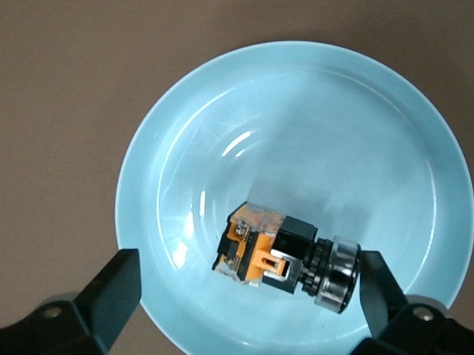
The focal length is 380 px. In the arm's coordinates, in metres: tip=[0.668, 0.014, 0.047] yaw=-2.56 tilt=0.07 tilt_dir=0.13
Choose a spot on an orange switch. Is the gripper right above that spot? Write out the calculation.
Orange switch: pixel (281, 256)
Where the gripper would land: (254, 258)
Error right in the picture ≈ 0.013 m
Error up in the picture ≈ 0.002 m
Picture right, in the arm's axes = (cos(yaw), sin(yaw)) = (cos(-2.56), sin(-2.56)) = (-0.836, -0.549)
Picture up, in the arm's axes = (-sin(yaw), cos(yaw)) = (0.549, -0.836)
Move = error right × picture right + error up × picture up = 0.013 × (-0.836, -0.549) + 0.002 × (0.549, -0.836) = (-0.010, -0.009) m
Goal = tip + move = (0.668, 0.014) + (-0.010, -0.009) = (0.658, 0.005) m
Length of the move = √((-0.010)² + (-0.009)²) = 0.013 m
Lined up (within 0.02 m)? 0.013 < 0.02, so yes
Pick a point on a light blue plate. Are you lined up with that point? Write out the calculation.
Light blue plate: pixel (296, 53)
Where the gripper would land: (254, 258)
Error right in the picture ≈ 0.022 m
Error up in the picture ≈ 0.099 m
Picture right, in the arm's axes = (cos(yaw), sin(yaw)) = (cos(-2.56), sin(-2.56)) = (-0.836, -0.549)
Picture up, in the arm's axes = (-sin(yaw), cos(yaw)) = (0.549, -0.836)
Move = error right × picture right + error up × picture up = 0.022 × (-0.836, -0.549) + 0.099 × (0.549, -0.836) = (0.036, -0.095) m
Goal = tip + move = (0.668, 0.014) + (0.036, -0.095) = (0.704, -0.081) m
Length of the move = √(0.036² + (-0.095)²) = 0.102 m
Lined up (within 0.02 m)? 0.102 ≥ 0.02, so no
